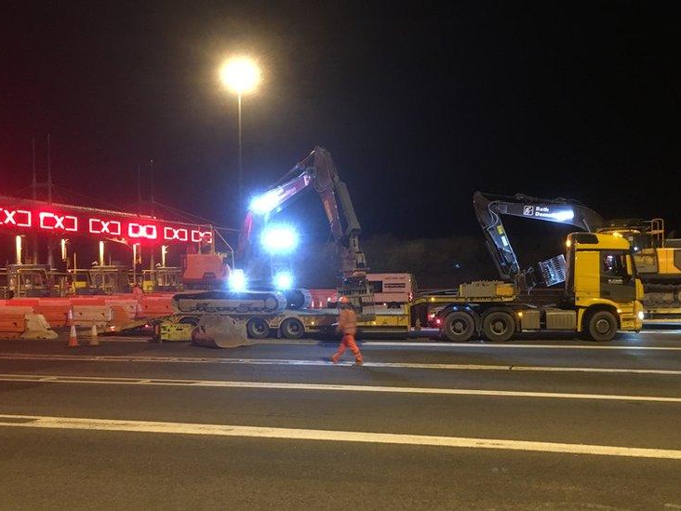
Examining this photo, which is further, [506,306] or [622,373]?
[506,306]

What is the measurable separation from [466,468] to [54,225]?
36.4m

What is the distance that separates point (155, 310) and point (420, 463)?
20.8m

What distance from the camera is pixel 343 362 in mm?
14161

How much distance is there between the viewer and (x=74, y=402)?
10321 millimetres

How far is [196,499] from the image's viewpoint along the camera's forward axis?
5743mm

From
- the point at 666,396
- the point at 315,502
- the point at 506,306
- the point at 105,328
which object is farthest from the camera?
the point at 105,328

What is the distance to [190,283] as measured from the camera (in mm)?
22367

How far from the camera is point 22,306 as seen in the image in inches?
931

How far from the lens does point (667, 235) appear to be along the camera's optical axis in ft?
82.3

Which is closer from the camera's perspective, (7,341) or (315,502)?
(315,502)

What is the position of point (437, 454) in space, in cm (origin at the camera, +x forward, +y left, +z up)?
(689, -105, -215)

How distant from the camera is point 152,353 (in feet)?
55.0

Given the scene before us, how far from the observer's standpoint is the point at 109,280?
41.6m

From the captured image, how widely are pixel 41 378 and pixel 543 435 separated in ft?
32.1

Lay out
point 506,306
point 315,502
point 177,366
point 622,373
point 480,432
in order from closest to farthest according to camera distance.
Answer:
point 315,502 < point 480,432 < point 622,373 < point 177,366 < point 506,306

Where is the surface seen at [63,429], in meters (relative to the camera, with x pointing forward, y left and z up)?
(8.50, 3.57, -2.25)

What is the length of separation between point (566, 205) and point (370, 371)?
1471 cm

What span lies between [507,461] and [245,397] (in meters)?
4.89

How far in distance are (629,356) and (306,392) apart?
26.5 feet

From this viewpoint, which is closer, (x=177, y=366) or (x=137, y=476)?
(x=137, y=476)

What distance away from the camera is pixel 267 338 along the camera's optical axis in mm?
20336

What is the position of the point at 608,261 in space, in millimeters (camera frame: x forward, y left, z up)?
(18411, -7825, -164)
